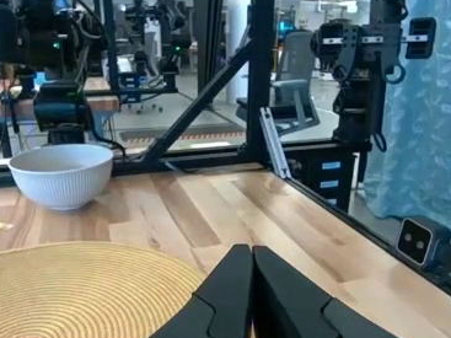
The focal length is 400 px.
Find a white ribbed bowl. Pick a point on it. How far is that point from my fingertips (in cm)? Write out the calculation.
Where the fingertips would meet: pixel (257, 268), depth ≈ 11.0 cm
White ribbed bowl: pixel (71, 173), depth ≈ 56.5 cm
Ahead = object depth - fingertip depth = 56.5 - 11.0 = 45.5 cm
Right of the fingertips ≈ -22.1 cm
Down from the fingertips ≈ -5.5 cm
Straight-line distance = √(ahead² + right² + down²) = √(45.5² + (-22.1)² + (-5.5)²) = 50.9 cm
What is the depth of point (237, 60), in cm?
76.5
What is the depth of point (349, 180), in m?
0.923
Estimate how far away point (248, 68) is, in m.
0.794
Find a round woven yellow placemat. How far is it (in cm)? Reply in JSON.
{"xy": [79, 291], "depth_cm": 39.9}
